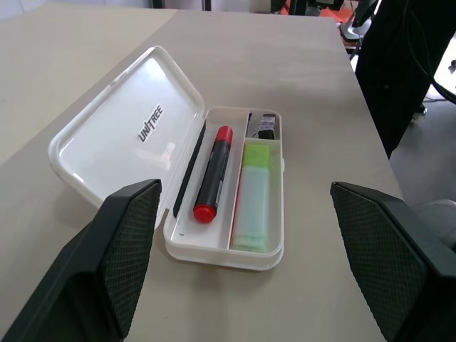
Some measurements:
Q: Jaw opening for the slim red marker near 212,173 in m? Tell me briefly.
A: 0.017m
Q: what is distance of the slim red marker near 212,173 to the camera
Measure in m. Answer in a sentence.
A: The depth is 0.246m.
Q: How far off is the stubby pale mint-green translucent marker near 253,194 from the slim red marker near 212,173 in m? Answer in a sentence.
A: I'd say 0.040m.
